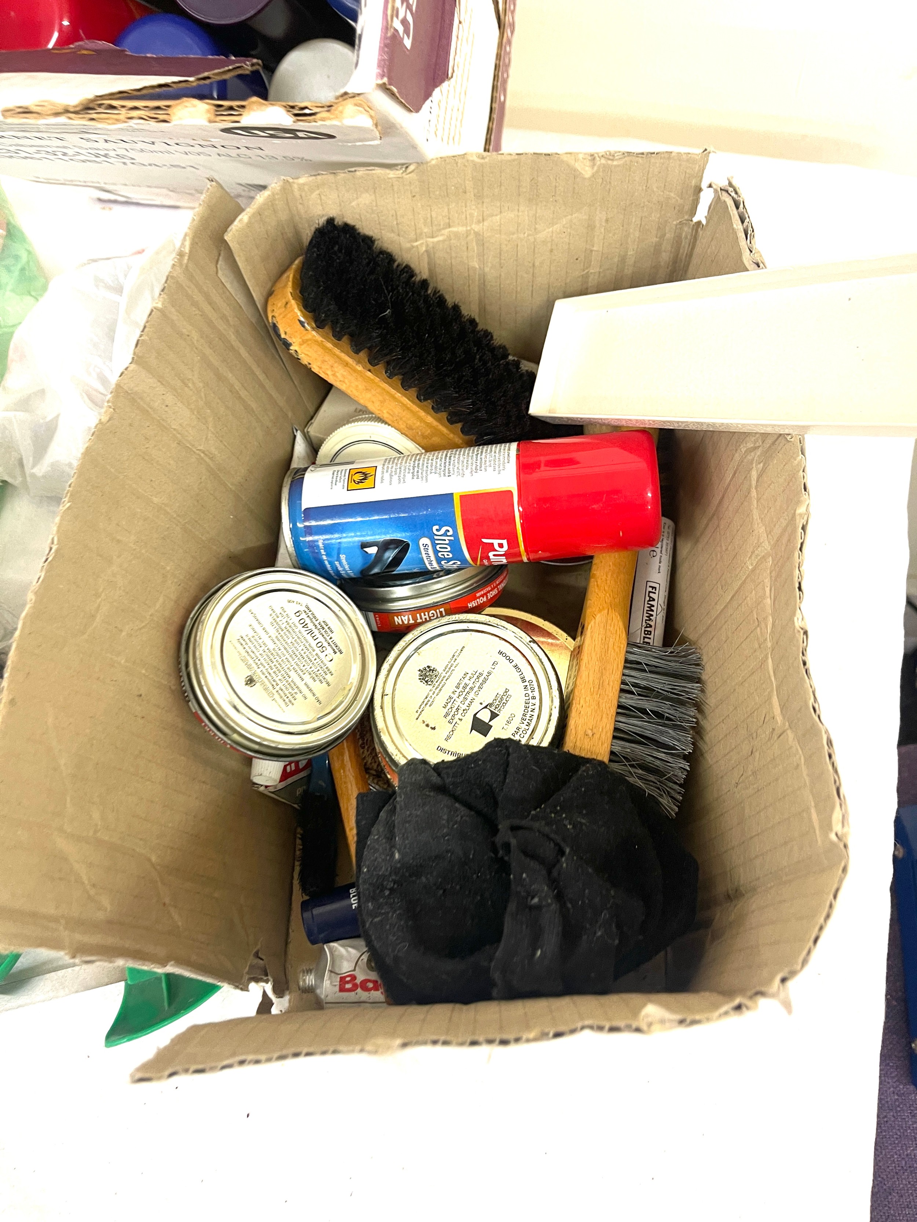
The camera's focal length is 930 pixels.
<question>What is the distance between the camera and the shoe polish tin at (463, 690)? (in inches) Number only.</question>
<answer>14.2</answer>
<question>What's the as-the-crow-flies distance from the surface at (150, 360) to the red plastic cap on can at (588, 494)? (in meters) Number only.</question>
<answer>0.160</answer>
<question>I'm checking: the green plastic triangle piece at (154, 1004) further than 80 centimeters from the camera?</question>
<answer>no</answer>
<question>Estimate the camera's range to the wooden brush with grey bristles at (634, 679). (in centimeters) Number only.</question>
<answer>35.5</answer>
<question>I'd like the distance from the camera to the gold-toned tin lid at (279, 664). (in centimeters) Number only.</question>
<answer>35.1</answer>
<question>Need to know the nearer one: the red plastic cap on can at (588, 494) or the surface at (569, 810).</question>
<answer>surface at (569, 810)</answer>
